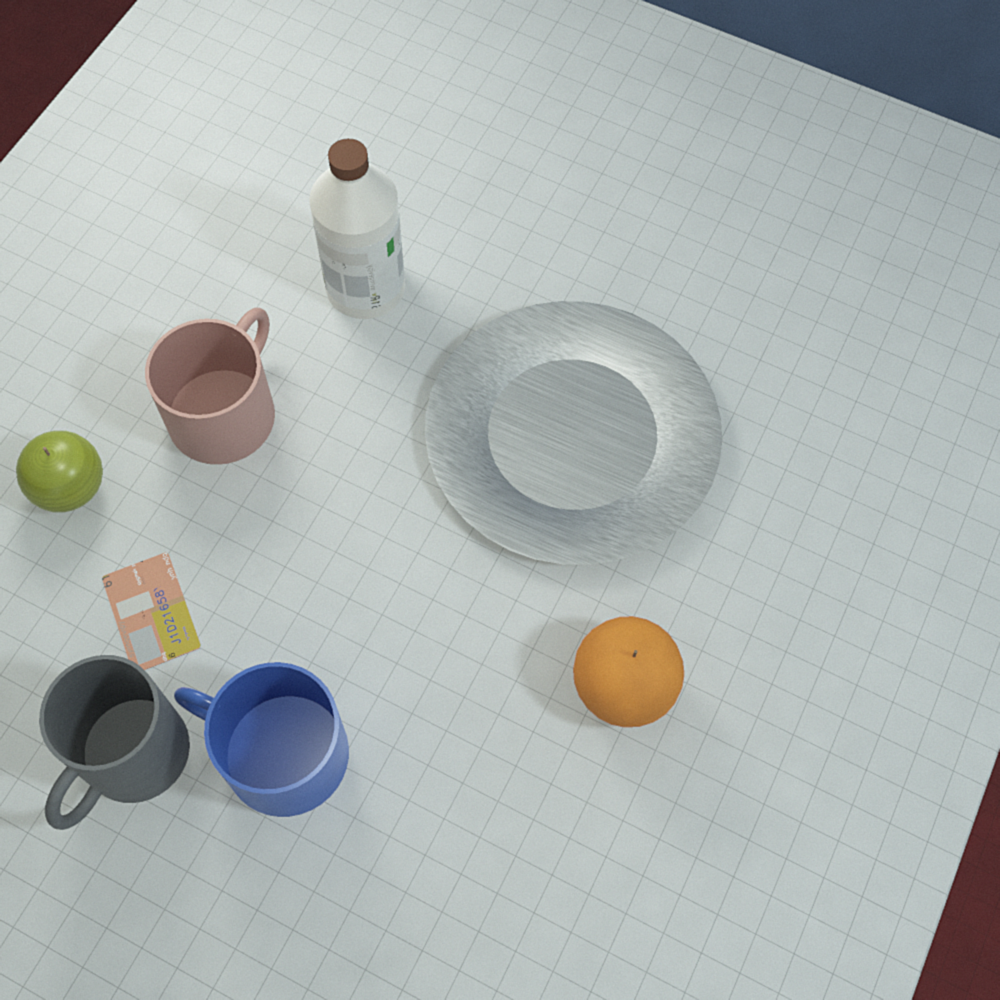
<question>Distance of the plate near (573,432) from the lens?
(A) 161.4 centimetres
(B) 107.6 centimetres</question>
<answer>B</answer>
<question>Camera distance of the card near (151,611)?
(A) 100.8 centimetres
(B) 174.6 centimetres</question>
<answer>A</answer>
<question>checking depth order, the spot at (635,344) or the spot at (201,702) nearer the camera?
(A) the spot at (635,344)
(B) the spot at (201,702)</question>
<answer>B</answer>
<question>Find the distance between the spot at (933,24) and the camera.
(A) 75.9 centimetres
(B) 261.2 centimetres
(C) 173.0 centimetres
(D) 114.6 centimetres</question>
<answer>D</answer>
<question>How far apart, point to point, are the card near (151,611) and the mug near (105,730)?
(A) 2.2 centimetres
(B) 9.7 centimetres
(C) 4.6 centimetres</question>
<answer>B</answer>
